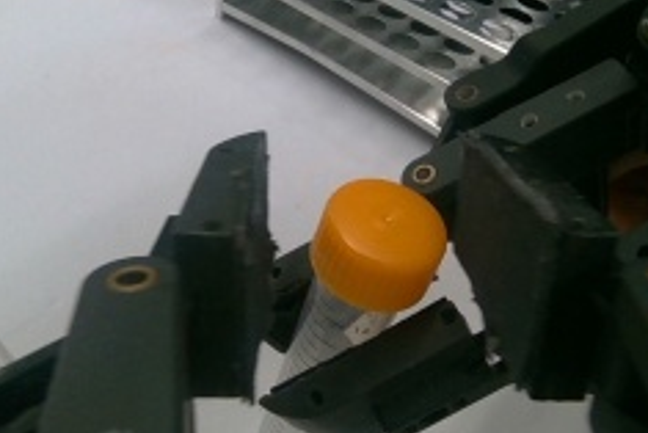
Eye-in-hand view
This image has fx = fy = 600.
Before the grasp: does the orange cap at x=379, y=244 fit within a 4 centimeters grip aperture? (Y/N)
Y
